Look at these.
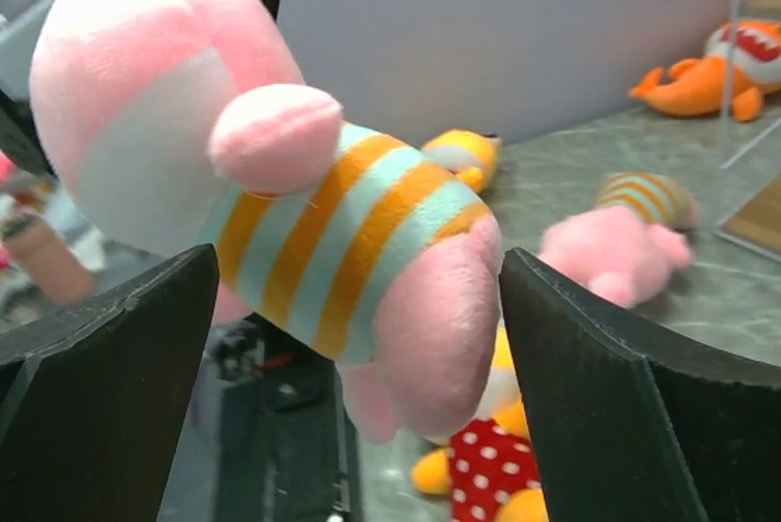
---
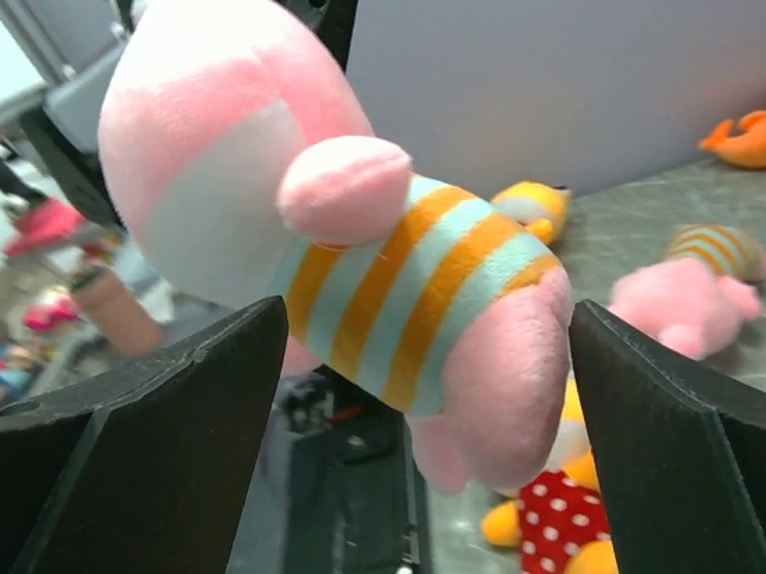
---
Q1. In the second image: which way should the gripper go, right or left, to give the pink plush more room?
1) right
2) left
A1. 2

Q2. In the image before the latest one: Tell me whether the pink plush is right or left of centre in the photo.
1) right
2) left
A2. 1

